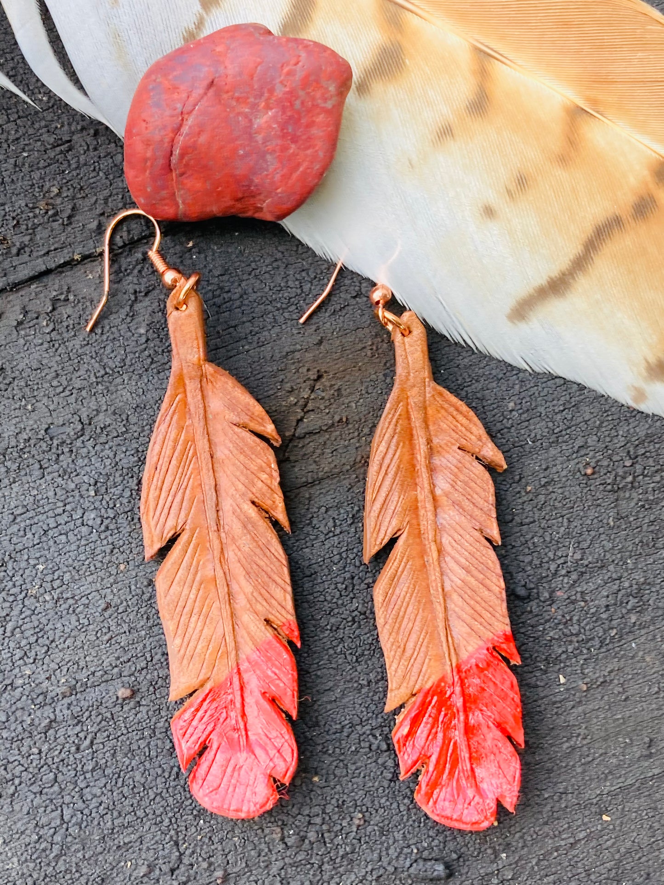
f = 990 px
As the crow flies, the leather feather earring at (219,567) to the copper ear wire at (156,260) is 1.6 inches.
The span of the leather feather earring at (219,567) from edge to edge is 0.6 inches.
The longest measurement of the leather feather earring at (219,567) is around 2.9 inches.
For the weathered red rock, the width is 1.2 inches.
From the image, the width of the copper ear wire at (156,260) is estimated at 0.5 inches.
